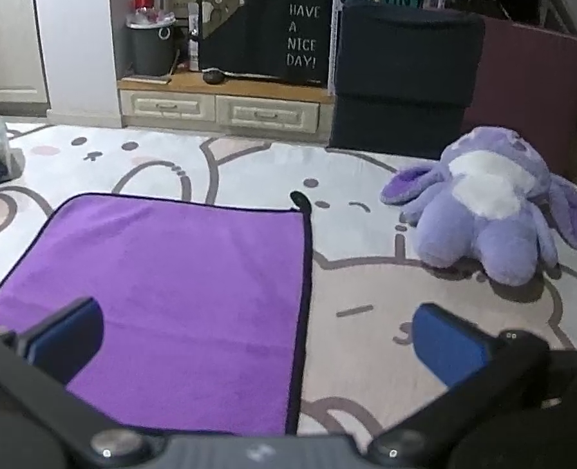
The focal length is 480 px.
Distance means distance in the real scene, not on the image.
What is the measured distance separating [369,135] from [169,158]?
795mm

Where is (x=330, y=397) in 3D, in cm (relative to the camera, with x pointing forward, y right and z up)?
(35.8, 3.3, -12.7)

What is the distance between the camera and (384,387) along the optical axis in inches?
14.43

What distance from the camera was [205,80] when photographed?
2.168 m

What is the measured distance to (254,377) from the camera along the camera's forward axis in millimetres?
364

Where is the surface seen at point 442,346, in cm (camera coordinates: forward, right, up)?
(12.1, 4.1, -3.0)

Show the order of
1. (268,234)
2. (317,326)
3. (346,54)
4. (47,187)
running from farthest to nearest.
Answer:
(346,54), (47,187), (268,234), (317,326)

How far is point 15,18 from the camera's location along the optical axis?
6.560 ft

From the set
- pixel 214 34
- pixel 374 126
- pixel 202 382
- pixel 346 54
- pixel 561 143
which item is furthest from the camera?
pixel 214 34

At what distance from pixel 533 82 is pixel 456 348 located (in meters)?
1.939

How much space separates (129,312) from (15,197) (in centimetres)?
26.5

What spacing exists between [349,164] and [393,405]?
362 millimetres

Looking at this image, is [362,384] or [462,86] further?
[462,86]

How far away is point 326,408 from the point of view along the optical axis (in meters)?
0.349

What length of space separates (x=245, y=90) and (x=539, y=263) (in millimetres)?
1871

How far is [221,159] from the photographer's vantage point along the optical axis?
63.0 cm

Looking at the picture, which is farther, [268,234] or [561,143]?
[561,143]

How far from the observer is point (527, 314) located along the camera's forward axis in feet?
1.411

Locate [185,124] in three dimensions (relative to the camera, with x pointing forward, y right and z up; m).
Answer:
(2.270, -0.505, 0.539)

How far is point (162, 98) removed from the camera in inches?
86.60

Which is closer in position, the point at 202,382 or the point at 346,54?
the point at 202,382

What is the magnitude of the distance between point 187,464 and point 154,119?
7.851 ft

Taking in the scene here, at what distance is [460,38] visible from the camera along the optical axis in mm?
1108
